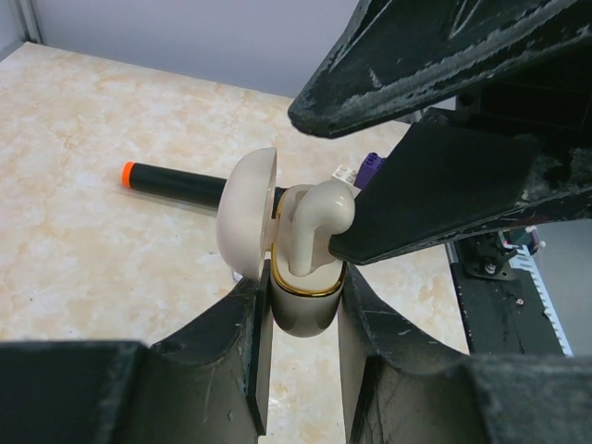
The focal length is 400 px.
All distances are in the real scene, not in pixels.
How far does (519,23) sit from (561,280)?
1.889 feet

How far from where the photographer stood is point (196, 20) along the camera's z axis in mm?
699

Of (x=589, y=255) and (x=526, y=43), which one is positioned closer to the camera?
(x=526, y=43)

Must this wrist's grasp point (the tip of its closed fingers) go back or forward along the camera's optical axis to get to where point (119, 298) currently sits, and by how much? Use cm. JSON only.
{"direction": "forward", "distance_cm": 25.8}

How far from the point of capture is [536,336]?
46.3 centimetres

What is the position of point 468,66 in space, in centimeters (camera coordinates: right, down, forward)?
(3.3, -3.0, 7.6)

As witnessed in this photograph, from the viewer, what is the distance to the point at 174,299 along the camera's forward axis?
419 mm

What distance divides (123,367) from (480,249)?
0.556 meters

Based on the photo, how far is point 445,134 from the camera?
134mm

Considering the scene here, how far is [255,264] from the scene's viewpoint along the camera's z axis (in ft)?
0.368

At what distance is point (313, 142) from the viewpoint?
649 mm

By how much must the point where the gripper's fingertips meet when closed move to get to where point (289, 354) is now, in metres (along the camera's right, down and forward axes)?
(-0.010, 0.114, 0.251)

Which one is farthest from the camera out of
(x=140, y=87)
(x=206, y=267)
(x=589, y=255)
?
(x=140, y=87)

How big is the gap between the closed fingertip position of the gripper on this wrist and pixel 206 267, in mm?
322

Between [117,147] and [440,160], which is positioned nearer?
[440,160]

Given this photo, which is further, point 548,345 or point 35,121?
point 35,121

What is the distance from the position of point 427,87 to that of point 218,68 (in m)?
0.752

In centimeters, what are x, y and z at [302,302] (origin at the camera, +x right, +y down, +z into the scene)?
(0.2, 2.2, 11.1)

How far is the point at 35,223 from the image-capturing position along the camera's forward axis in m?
0.448

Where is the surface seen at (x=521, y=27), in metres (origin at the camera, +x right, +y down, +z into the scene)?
(0.043, -0.037, 0.074)

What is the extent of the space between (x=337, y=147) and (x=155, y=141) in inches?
11.01

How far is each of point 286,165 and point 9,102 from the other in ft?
1.341

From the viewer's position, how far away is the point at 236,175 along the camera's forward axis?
0.404 feet

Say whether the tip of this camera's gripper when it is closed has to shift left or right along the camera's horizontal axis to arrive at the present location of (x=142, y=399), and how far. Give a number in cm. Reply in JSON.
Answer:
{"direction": "left", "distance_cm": 1.9}

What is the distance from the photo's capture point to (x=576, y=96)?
0.114m

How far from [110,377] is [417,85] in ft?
0.232

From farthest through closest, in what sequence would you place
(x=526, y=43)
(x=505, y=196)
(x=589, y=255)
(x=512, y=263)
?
(x=589, y=255) → (x=512, y=263) → (x=505, y=196) → (x=526, y=43)
